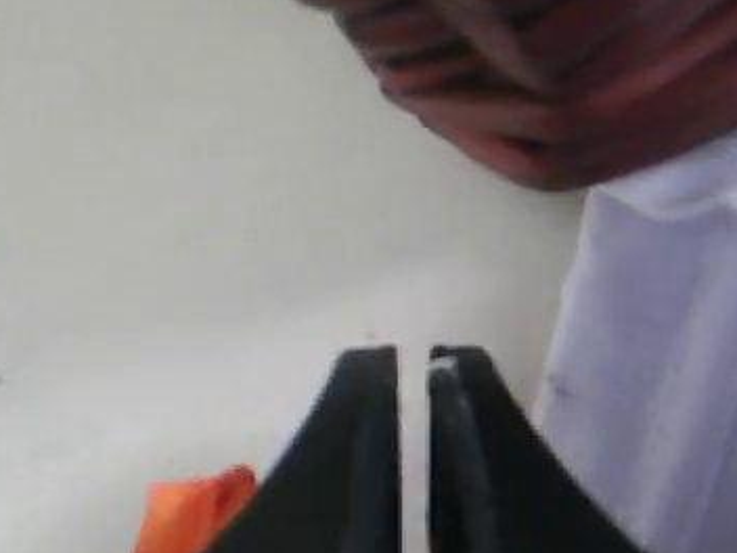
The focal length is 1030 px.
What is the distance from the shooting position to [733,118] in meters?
0.119

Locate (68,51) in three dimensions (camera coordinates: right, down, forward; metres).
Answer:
(-0.055, -0.042, 0.189)

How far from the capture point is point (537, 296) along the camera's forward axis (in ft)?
0.484

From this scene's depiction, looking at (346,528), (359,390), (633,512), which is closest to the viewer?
(346,528)

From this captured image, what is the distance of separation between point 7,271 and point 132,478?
0.149 feet

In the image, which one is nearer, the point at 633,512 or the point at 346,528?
the point at 346,528

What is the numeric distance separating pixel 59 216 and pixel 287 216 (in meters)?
0.045

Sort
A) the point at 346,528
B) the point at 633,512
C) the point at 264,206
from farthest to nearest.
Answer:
the point at 264,206 → the point at 633,512 → the point at 346,528

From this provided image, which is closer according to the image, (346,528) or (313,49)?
(346,528)

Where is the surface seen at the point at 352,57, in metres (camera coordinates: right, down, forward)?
(-0.003, -0.036, 0.165)

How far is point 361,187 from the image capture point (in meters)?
0.161

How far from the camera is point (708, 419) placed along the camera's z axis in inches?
5.23

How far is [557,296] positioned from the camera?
146mm

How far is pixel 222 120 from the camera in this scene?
17.4 cm

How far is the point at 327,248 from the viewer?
16.2 cm

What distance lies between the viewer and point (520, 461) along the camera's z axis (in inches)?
3.60

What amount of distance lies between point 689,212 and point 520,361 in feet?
0.119

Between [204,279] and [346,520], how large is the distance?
0.301ft

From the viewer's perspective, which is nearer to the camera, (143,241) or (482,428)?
(482,428)

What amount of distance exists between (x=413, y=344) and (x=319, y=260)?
0.021 meters

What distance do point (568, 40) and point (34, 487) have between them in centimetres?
12.8

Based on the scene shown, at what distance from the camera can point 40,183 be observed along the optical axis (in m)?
0.187

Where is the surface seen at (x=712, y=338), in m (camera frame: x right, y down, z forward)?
(0.044, 0.008, 0.134)
